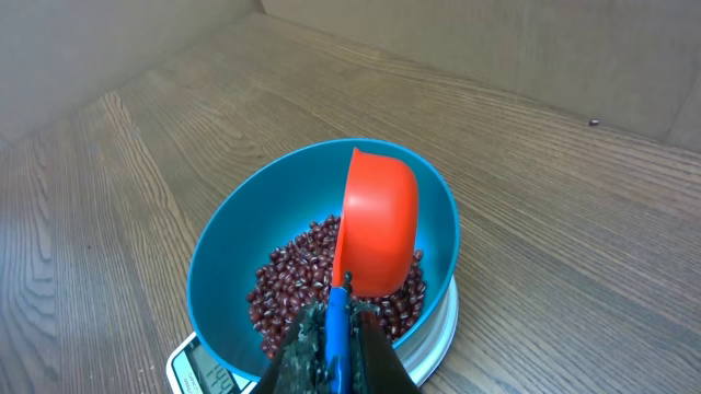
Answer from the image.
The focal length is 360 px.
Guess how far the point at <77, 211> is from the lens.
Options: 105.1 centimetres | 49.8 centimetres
49.8 centimetres
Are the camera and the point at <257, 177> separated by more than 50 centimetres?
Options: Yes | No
No
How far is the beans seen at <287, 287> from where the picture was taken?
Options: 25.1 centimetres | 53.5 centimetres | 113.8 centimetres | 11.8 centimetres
25.1 centimetres
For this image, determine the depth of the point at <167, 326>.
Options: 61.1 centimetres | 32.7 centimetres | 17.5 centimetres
32.7 centimetres
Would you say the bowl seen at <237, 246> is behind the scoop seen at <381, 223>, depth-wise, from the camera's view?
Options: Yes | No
Yes
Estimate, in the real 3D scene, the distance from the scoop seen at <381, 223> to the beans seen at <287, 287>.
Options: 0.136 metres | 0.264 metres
0.136 metres
